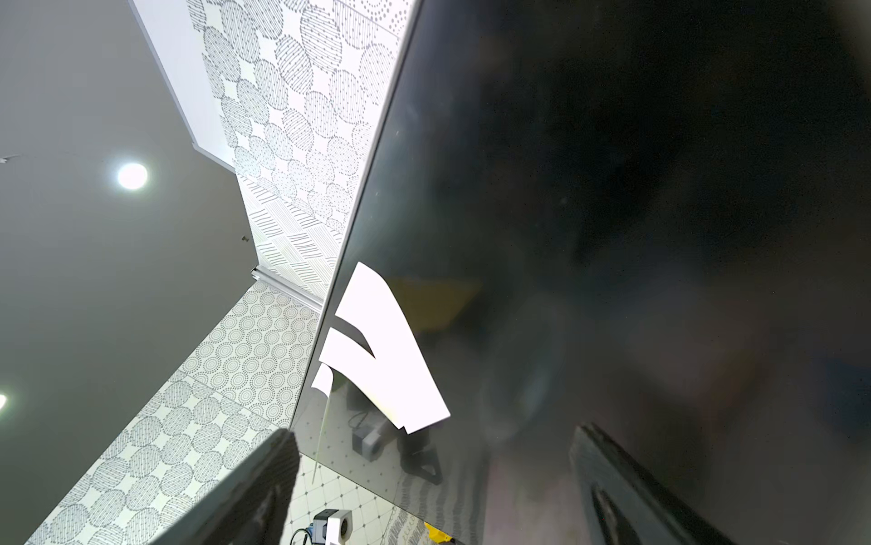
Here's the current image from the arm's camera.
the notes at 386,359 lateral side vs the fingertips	Left.
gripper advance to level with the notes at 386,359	7 cm.
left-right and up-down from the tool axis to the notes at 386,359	Left by 3 cm; down by 3 cm.
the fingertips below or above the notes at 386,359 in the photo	Below.
